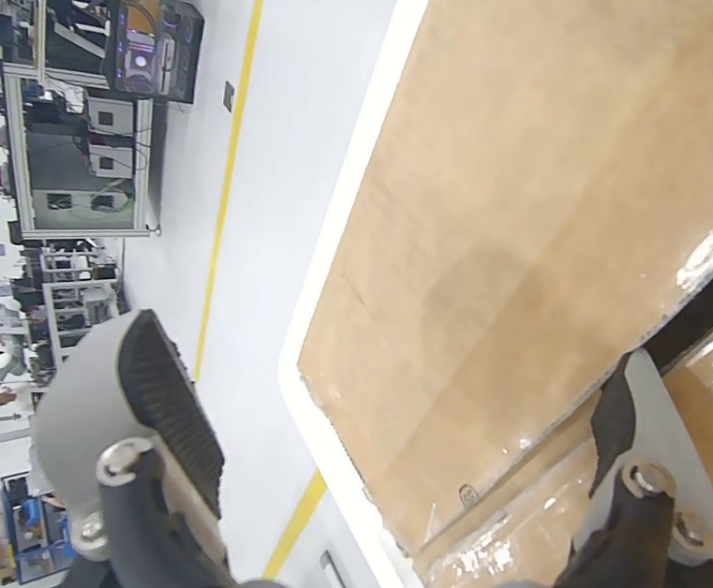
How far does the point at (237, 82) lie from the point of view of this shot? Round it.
The depth at the point at (237, 82) is 2.2 meters.
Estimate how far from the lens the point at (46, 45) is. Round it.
The range from the camera to the point at (46, 45) is 2.5 meters.
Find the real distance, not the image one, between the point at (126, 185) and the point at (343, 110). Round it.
As the crow flies, the point at (126, 185) to the point at (343, 110) is 2.5 meters.
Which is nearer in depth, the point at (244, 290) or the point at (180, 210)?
Looking at the point at (244, 290) and the point at (180, 210), the camera sits closer to the point at (244, 290).
